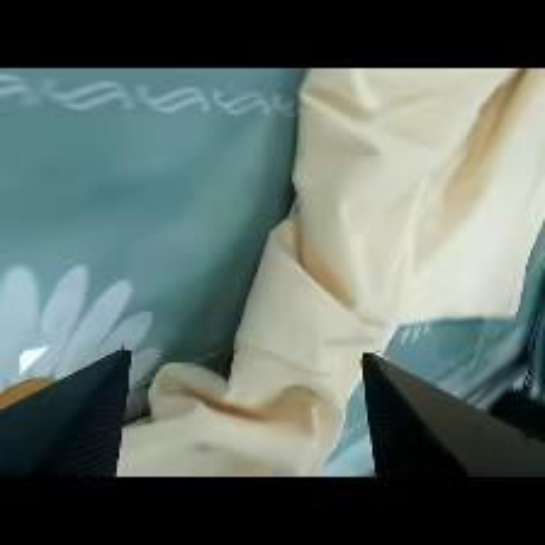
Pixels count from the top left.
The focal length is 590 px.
> How far away from the viewer does point <76, 113> sit? Report lengths in centimeters.
18.6 centimetres.
> How far away from the viewer does point <42, 256> sit? Report lengths in centimeters.
19.1 centimetres.
> How far away from the viewer does point <295, 412> sit? Report lengths in centimeters.
27.2 centimetres.
> How far away from the viewer does point <339, 113> sit? Report lengths in centimeters.
25.1 centimetres.
